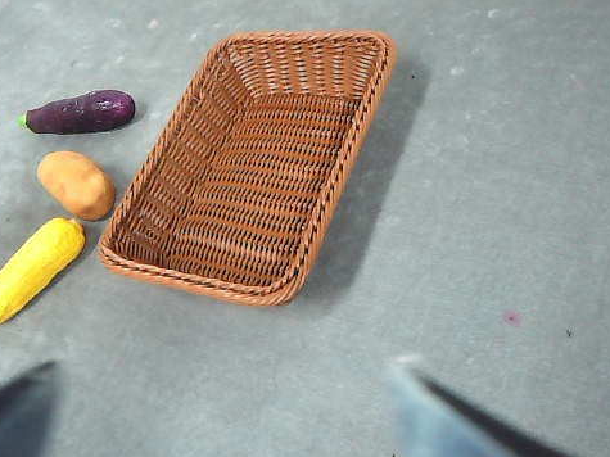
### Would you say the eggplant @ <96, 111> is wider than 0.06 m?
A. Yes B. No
B

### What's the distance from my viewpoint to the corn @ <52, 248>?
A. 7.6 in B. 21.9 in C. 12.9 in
B

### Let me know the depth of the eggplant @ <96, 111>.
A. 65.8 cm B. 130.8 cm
A

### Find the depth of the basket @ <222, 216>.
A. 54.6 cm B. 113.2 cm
A

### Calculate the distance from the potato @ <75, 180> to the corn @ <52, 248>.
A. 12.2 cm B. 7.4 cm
B

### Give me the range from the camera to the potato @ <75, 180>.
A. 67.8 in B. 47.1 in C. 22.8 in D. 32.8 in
C

